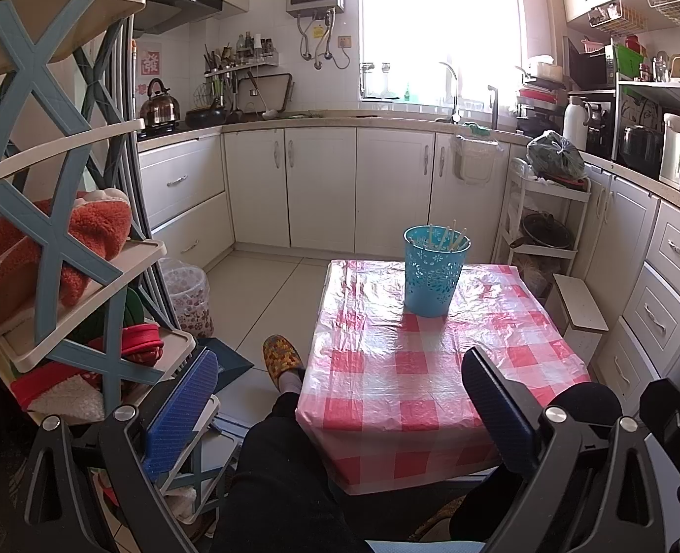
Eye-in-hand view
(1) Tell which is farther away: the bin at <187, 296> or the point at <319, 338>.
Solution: the bin at <187, 296>
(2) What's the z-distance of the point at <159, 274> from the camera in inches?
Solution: 22.5 in
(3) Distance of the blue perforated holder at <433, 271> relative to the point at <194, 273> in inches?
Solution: 36.1 in
